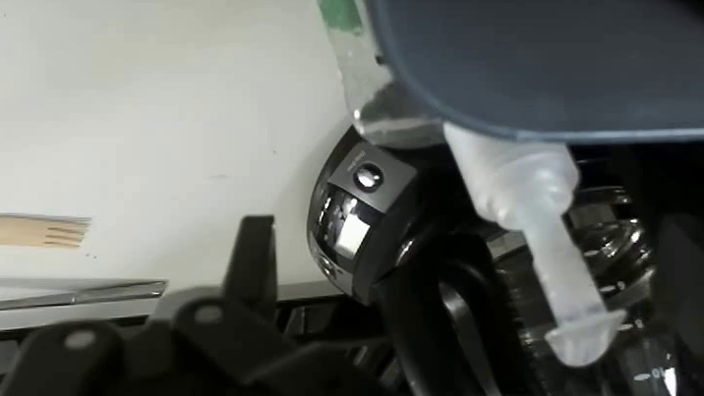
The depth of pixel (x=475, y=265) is 34 centimetres.
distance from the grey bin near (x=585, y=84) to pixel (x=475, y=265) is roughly 21 centimetres
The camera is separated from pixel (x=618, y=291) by 39 centimetres.
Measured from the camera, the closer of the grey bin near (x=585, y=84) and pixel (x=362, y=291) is the grey bin near (x=585, y=84).
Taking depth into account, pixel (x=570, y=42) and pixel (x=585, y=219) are 24 centimetres apart.
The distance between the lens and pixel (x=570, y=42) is 14 centimetres.
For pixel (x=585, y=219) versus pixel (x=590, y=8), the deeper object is pixel (x=585, y=219).
